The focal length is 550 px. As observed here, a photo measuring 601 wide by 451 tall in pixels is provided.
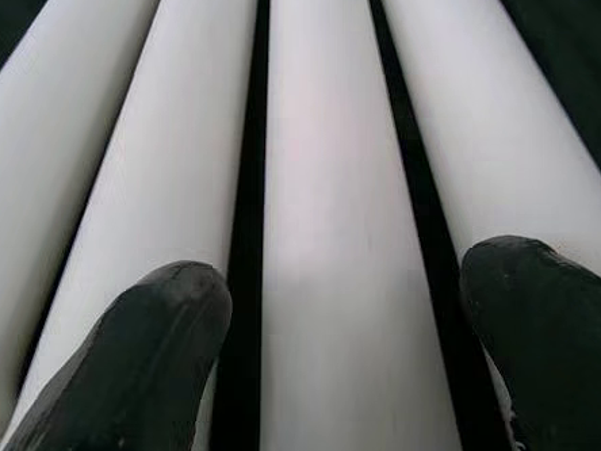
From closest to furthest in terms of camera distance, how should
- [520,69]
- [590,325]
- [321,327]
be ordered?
[590,325]
[321,327]
[520,69]

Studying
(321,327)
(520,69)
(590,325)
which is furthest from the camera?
(520,69)

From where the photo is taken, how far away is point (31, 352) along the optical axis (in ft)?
0.38

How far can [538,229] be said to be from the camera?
0.11 m

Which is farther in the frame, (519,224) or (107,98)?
(107,98)

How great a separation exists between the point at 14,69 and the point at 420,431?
151 millimetres

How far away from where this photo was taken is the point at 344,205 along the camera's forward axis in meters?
0.12

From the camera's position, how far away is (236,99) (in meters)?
0.16

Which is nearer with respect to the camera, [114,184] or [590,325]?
[590,325]

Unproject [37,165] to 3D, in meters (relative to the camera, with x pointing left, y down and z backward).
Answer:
(0.068, -0.015, -0.140)

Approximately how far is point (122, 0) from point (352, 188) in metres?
0.12

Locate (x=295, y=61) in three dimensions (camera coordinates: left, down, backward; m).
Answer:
(0.002, -0.047, -0.156)

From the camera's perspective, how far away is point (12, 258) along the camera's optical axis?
0.411 feet

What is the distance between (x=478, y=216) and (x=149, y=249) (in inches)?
2.91

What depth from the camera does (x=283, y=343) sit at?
0.11 meters

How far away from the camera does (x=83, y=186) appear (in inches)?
5.72

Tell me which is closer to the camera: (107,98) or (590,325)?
(590,325)

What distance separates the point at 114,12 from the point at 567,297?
167mm

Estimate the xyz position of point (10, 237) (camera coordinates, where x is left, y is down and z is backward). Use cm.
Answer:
(6.8, 0.3, -12.7)

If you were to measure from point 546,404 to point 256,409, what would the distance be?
58mm

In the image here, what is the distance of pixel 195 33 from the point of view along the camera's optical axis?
166 mm

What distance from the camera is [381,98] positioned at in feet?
0.49

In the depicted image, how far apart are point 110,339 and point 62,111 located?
10.4 centimetres
